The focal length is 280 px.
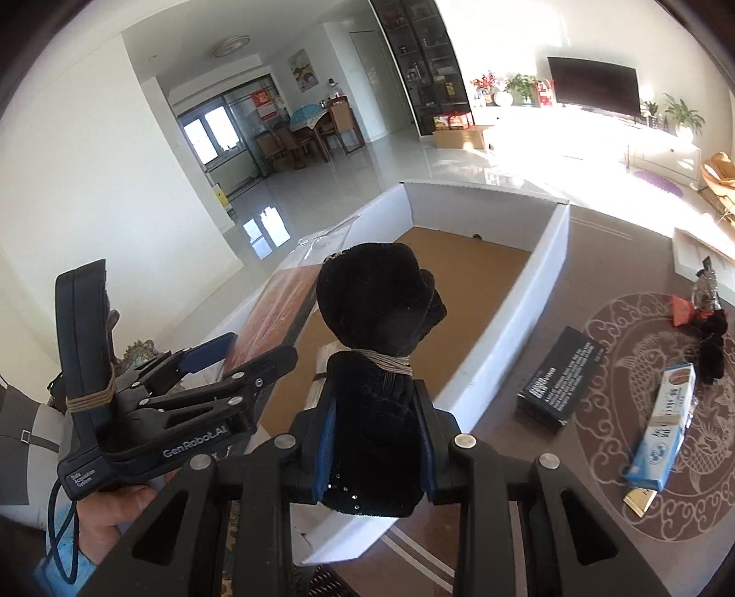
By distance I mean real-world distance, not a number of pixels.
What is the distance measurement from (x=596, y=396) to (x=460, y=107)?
10.955ft

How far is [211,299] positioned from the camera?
2116 mm

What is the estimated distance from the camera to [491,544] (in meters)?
0.040

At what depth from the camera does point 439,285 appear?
1.354 feet

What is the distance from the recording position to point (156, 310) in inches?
67.58

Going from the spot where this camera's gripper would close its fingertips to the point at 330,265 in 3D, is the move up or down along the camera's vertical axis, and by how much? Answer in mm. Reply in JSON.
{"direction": "up", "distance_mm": 61}

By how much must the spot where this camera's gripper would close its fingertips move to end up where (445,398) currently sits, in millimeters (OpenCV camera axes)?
(49, 20, 54)

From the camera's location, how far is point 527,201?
34.0 cm

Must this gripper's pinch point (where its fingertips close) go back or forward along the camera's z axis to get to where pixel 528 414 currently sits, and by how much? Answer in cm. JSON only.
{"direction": "forward", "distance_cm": 11.3}

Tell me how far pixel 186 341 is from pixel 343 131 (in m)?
3.625

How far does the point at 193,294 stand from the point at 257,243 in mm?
884

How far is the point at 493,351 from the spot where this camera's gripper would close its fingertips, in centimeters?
11.5

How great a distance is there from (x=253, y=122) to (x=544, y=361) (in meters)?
5.677

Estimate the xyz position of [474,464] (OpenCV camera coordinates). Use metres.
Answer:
(0.028, 0.041, 0.066)

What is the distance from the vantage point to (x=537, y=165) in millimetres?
1832

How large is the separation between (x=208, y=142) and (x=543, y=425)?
564.6 cm

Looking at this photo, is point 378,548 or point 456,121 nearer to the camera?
point 378,548

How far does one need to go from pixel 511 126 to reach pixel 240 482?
10.074 ft

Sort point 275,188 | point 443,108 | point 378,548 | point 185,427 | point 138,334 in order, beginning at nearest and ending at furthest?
point 185,427 → point 378,548 → point 138,334 → point 443,108 → point 275,188

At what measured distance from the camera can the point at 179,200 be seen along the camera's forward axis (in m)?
1.531

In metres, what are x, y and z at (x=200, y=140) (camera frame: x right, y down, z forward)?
(-3.029, -3.100, 3.622)

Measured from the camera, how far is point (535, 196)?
0.327m

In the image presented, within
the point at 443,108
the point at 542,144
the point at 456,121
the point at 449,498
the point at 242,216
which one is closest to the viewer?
the point at 449,498

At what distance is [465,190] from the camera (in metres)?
0.410

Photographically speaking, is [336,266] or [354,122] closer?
[336,266]

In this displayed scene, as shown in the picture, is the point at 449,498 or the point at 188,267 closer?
the point at 449,498

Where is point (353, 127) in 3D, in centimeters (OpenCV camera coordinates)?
(-29.1, -289.7, 367.1)
